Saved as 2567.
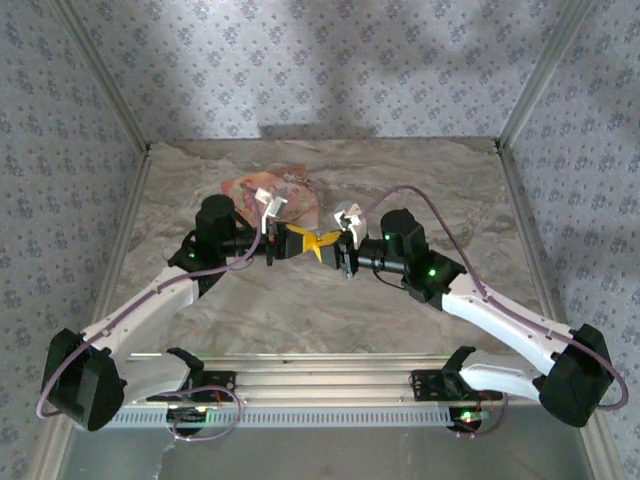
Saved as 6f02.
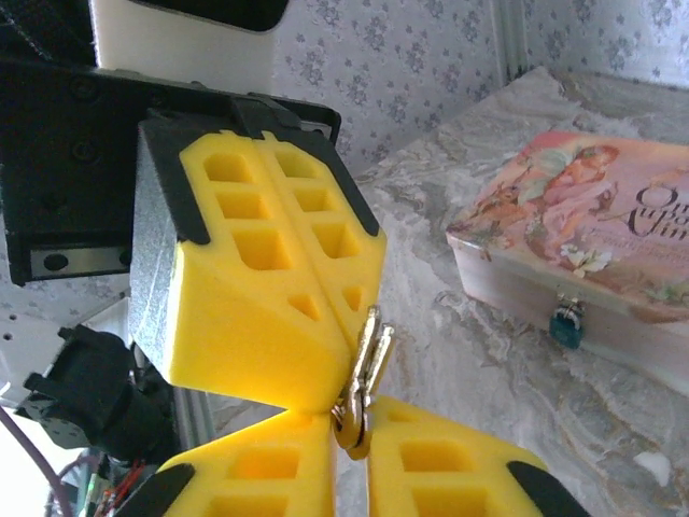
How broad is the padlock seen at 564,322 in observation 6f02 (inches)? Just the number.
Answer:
1.0
